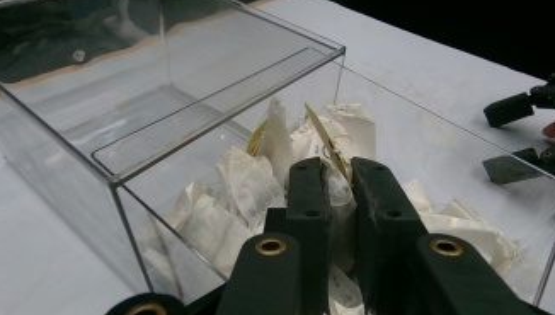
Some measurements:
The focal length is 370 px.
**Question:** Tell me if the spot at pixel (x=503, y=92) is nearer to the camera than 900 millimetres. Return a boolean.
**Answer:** True

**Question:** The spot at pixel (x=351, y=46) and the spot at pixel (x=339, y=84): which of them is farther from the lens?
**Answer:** The spot at pixel (x=351, y=46)

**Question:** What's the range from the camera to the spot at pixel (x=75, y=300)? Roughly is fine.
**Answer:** Approximately 214 millimetres

